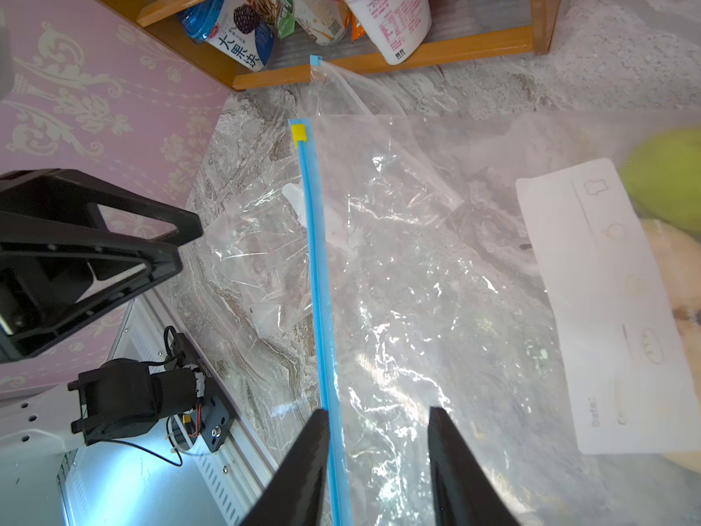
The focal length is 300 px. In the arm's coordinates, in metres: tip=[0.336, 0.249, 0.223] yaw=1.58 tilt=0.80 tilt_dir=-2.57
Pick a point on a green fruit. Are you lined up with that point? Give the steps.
Green fruit: pixel (683, 191)
Going straight down, the gripper lands at: (486, 356)
Gap right in the picture ≈ 0.131 m
Gap up in the picture ≈ 0.104 m
Picture right, in the arm's axes = (cos(yaw), sin(yaw)) = (cos(1.58), sin(1.58)) = (-0.009, 1.000)
Picture up, in the arm's axes = (-sin(yaw), cos(yaw)) = (-1.000, -0.009)
Move = gap right × picture right + gap up × picture up = 0.131 × (-0.009, 1.000) + 0.104 × (-1.000, -0.009) = (-0.105, 0.130) m
Target = tip + move = (0.336, 0.249) + (-0.105, 0.130) = (0.231, 0.379) m
Distance to move = √((-0.105)² + 0.130²) = 0.167 m
Lined up (within 0.02 m)? 0.167 ≥ 0.02, so no
